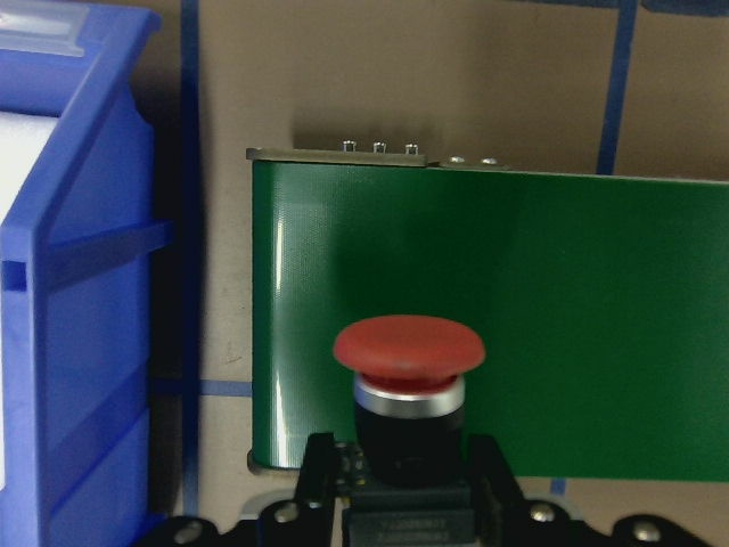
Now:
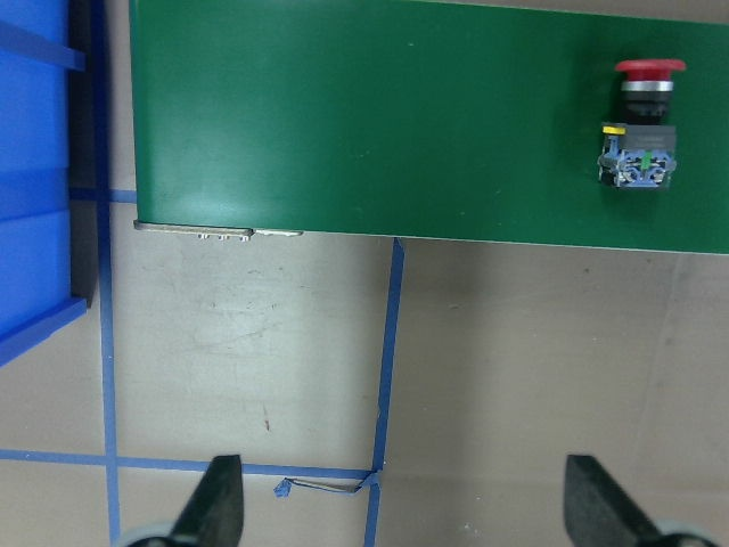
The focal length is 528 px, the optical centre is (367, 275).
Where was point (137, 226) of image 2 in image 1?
[252, 466]
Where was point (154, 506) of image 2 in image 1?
out of view
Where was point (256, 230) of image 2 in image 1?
hidden
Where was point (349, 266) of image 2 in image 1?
hidden
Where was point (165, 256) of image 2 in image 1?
hidden
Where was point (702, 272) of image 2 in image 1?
out of view
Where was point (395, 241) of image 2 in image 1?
hidden
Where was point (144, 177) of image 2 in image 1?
[263, 410]
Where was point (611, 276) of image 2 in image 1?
out of view
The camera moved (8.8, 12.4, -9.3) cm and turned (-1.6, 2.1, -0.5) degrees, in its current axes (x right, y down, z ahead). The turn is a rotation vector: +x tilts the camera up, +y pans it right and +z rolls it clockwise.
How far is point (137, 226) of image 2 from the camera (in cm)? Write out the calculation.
Match in image 1: (252, 466)
Lens distortion: small
With the camera's turn undone = (252, 466) rotated by (1.6, -2.1, 0.5) degrees = (231, 450)
Shift in y = 450 - 226 = 224 px
Pixels from centre = 450 - 275 = 175 px
Depth = (focal length * move down - pixels from centre * move ahead) / shift = (528 * 12.4 - 175 * (-9.3)) / 224 = (6547.2 - (-1627.5)) / 224 = 8174.7 / 224 = 36.5 cm
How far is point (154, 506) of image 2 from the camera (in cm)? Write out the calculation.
Match in image 1: out of view, so can't triangulate
Depth by eye ~ 48.7 cm
